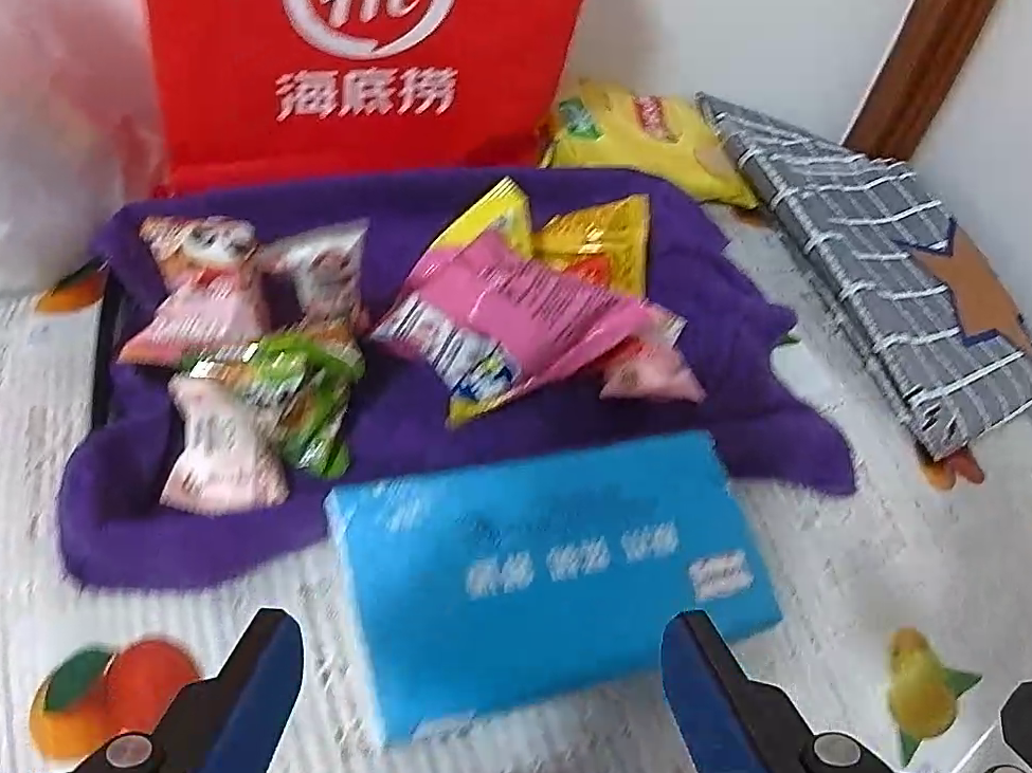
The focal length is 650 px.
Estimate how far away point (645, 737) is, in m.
0.243
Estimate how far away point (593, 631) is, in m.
0.205
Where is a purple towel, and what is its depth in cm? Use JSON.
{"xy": [717, 312], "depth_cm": 33.6}
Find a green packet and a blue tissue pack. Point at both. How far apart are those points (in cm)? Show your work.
Green packet: at (293, 386), depth: about 24.1 cm
Blue tissue pack: at (547, 576), depth: about 21.1 cm
Difference across the image: about 11.4 cm
Depth difference = 24.1 - 21.1 = 3.0 cm
Distance = sqrt(difference across the image^2 + depth difference^2) = sqrt(11.4^2 + 3.0^2) = 11.8 cm
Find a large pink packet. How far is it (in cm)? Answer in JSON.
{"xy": [526, 312], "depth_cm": 27.0}
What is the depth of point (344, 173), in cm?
34.6
